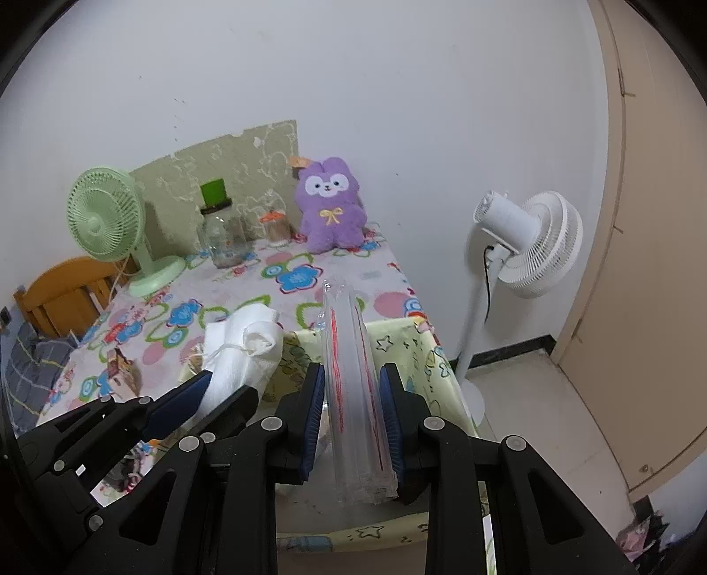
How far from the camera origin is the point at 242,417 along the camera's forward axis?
112 mm

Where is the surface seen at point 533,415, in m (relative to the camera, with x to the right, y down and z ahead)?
(0.760, 0.469, 0.882)

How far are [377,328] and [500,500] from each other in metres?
0.159

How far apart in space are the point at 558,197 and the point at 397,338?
582 mm

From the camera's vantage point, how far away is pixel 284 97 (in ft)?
1.539

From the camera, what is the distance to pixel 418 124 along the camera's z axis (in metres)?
0.536

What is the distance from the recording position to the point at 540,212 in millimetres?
516

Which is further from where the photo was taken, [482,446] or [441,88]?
[441,88]

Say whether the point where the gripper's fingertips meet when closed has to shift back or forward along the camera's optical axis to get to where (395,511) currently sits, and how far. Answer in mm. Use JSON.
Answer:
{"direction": "forward", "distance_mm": 31}

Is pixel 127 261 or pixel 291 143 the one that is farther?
pixel 127 261

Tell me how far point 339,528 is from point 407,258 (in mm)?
682

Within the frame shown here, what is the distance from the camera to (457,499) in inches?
1.86

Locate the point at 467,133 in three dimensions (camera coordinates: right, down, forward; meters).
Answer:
(0.296, -0.434, 0.552)

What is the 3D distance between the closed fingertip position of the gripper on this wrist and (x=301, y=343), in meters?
0.086

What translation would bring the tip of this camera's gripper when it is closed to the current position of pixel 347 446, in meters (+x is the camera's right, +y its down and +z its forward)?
(-0.003, 0.018, -0.036)

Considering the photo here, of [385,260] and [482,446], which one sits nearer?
[482,446]

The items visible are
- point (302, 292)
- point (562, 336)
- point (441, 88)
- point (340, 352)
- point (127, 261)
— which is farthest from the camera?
point (562, 336)

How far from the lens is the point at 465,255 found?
0.761 m

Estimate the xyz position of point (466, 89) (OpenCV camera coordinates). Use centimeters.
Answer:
(28.7, -53.4, 47.9)

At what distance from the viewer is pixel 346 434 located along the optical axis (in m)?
0.096

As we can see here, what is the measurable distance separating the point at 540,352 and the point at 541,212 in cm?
92.0

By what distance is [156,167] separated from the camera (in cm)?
49.7

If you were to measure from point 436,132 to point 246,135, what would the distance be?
452mm

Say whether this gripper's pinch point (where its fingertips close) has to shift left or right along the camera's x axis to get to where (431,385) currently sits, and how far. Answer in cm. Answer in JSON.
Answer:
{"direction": "right", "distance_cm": 5.3}

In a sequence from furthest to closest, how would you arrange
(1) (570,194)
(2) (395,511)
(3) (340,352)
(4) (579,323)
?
(4) (579,323), (1) (570,194), (2) (395,511), (3) (340,352)

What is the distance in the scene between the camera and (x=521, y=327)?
1.008 meters

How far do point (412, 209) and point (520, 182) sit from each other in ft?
1.192
